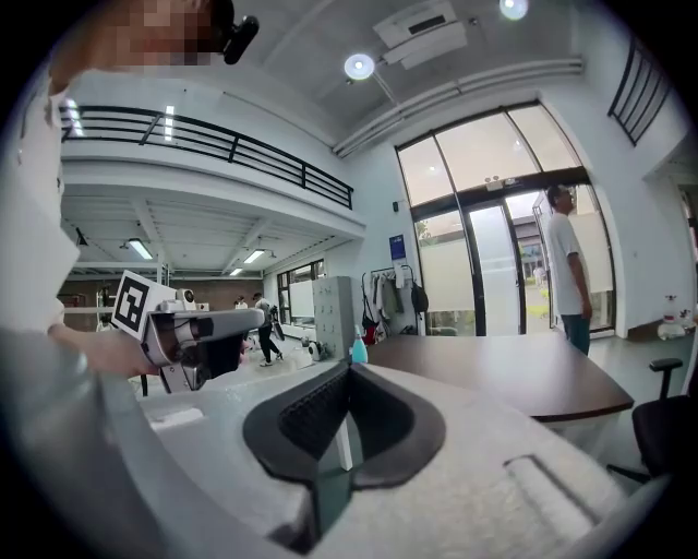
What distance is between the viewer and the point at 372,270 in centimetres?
330.6

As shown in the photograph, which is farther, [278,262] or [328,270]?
[278,262]

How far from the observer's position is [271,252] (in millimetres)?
3587

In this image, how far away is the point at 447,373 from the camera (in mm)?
574

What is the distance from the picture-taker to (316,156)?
9.827 ft

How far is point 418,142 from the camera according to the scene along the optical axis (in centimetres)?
281.6

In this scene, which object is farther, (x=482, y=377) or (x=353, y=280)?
(x=353, y=280)

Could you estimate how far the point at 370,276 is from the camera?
3.105m

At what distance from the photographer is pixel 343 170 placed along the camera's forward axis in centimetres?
360.1

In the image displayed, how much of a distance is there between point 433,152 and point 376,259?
2542mm

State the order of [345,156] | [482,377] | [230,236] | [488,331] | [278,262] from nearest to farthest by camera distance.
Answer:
[482,377] < [488,331] < [230,236] < [345,156] < [278,262]

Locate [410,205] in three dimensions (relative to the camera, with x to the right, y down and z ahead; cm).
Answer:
(118.9, -151.2, 301.4)

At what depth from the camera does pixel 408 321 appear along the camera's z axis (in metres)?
2.812

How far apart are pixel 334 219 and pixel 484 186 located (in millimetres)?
2673

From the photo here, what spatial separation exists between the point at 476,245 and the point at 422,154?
2.188 m

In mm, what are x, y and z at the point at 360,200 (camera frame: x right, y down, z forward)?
(214, -1820, 3467)

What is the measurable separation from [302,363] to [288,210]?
2.897 meters

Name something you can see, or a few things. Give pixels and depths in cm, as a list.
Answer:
- bottle (358, 349): 82.7 cm
